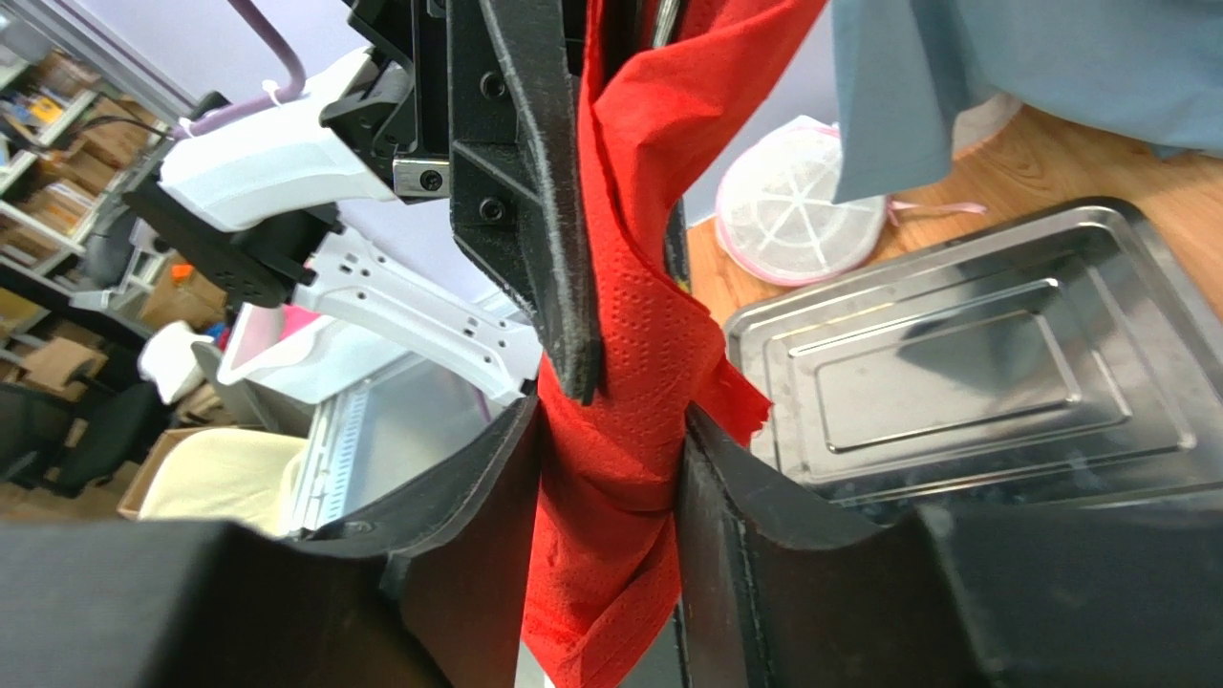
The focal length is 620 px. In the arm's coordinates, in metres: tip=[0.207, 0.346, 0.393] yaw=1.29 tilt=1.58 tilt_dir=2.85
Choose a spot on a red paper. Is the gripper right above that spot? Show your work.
Red paper: pixel (660, 120)
Where the gripper would land: below the picture
Offset right in the picture ≈ 0.046 m
Offset up in the picture ≈ -0.002 m
Picture right, in the arm's axes = (cos(yaw), sin(yaw)) = (cos(1.29), sin(1.29)) = (0.277, 0.961)
Picture up, in the arm's axes = (-sin(yaw), cos(yaw)) = (-0.961, 0.277)
Move = offset right * picture right + offset up * picture up = 0.046 * (0.277, 0.961) + (-0.002) * (-0.961, 0.277) = (0.015, 0.044) m
Goal = tip + move = (0.207, 0.346) + (0.015, 0.044) = (0.222, 0.390) m
Length of the move = sqrt(0.015^2 + 0.044^2) = 0.046 m
Lined up (within 0.02 m)? 0.046 >= 0.02, so no
